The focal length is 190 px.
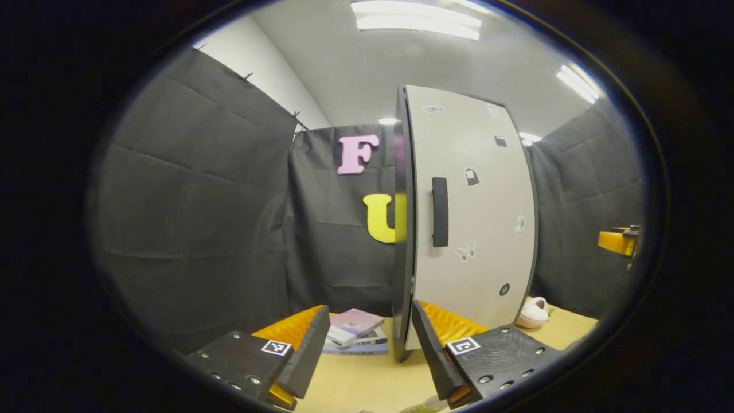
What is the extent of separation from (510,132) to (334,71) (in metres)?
2.883

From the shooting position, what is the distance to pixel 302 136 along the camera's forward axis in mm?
1335

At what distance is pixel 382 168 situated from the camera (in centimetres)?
117.4

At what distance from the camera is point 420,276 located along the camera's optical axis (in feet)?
1.201

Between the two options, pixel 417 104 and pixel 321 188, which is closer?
pixel 417 104

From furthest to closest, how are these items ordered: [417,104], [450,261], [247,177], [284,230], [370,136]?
[370,136] > [284,230] > [247,177] > [417,104] > [450,261]

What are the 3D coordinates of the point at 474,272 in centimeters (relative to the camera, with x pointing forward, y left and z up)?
(35.8, -25.9, -17.4)

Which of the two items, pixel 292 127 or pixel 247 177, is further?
pixel 292 127

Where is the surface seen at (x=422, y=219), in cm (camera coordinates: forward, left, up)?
(39.0, -12.3, -2.8)

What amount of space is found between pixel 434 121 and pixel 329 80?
115.80 inches

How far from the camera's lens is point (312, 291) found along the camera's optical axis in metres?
0.912

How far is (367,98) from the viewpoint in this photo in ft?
9.034

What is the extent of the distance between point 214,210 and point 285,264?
0.546m

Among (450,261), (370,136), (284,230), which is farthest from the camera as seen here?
(370,136)

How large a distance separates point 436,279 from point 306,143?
1374 millimetres

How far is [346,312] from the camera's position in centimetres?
66.1

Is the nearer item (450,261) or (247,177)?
(450,261)

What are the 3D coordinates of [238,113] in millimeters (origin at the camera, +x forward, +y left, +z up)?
(730, 745, 622)

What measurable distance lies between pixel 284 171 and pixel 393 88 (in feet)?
8.217

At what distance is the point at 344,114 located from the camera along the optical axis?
3.310 metres

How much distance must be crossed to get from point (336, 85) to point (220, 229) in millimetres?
3081

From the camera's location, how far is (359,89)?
2.523 m

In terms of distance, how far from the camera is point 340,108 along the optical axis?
3126mm
